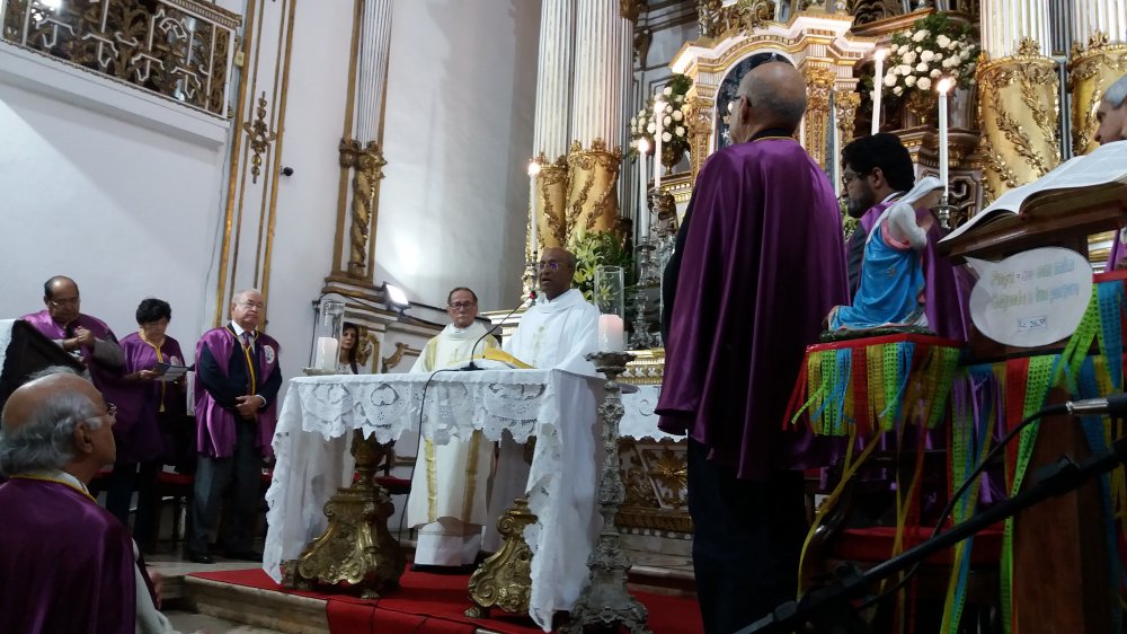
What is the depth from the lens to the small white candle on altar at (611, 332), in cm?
345.1
